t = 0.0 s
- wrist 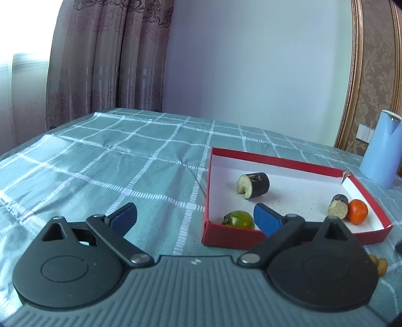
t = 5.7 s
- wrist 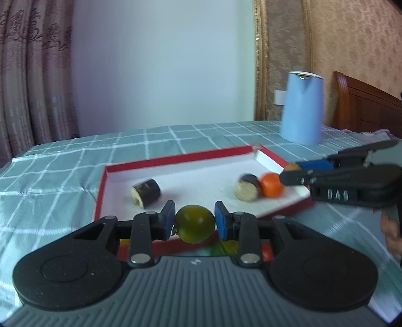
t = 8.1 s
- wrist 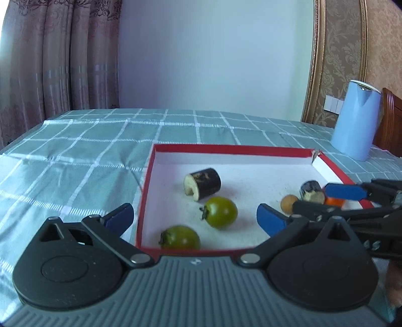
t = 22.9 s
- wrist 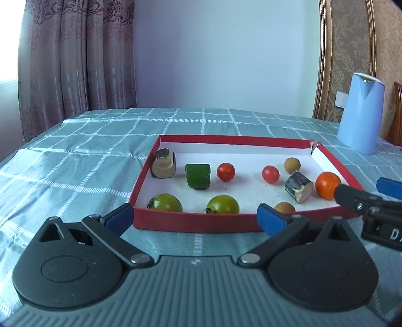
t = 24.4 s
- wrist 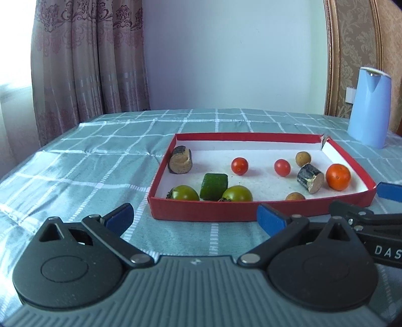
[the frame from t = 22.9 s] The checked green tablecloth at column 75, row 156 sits 32.2 cm from the camera.
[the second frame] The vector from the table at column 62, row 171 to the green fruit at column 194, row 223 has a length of 37.7 cm.
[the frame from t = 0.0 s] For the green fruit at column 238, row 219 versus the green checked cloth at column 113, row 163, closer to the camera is the green fruit.
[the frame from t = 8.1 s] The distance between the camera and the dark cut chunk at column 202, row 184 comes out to 21.4 cm.
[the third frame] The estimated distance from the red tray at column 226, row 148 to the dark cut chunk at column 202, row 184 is 11.2 cm.
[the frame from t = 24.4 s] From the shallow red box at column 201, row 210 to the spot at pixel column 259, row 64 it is 109.0 cm.
